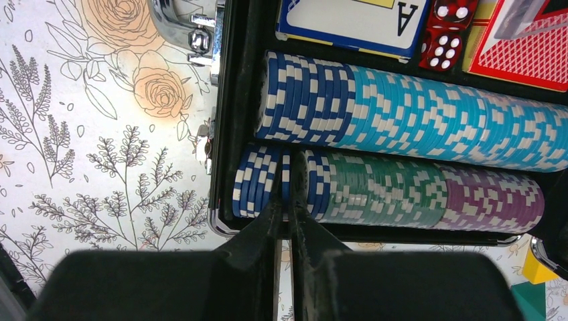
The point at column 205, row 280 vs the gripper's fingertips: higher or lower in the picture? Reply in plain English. In the picture, the point at column 205, row 280 appears lower than the gripper's fingertips.
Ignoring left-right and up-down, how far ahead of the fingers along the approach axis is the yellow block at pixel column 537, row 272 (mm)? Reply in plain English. 7 mm forward.
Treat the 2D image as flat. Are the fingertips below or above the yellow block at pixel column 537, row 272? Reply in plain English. In the 2D image, the fingertips are above the yellow block at pixel column 537, row 272.
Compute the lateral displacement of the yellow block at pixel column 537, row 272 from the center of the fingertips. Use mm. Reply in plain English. 222 mm to the right, more or less.
